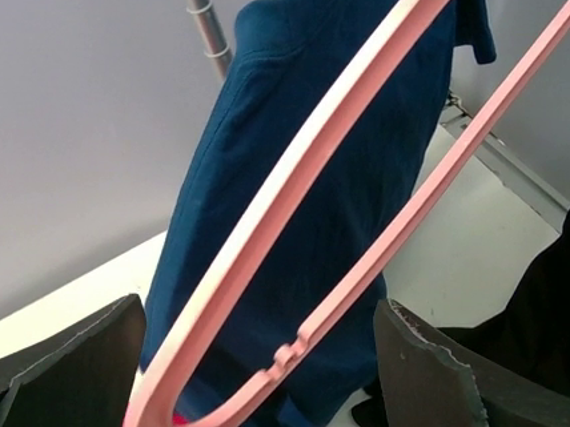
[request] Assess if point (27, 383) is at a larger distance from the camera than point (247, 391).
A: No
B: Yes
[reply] A
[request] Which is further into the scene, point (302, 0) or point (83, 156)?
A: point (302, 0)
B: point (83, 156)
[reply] B
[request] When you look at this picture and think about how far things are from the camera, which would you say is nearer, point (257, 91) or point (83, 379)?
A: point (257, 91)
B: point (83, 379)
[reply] B
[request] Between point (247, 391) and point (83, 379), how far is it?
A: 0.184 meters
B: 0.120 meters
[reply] B
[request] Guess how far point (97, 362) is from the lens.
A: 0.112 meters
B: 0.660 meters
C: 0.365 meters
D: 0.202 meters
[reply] A
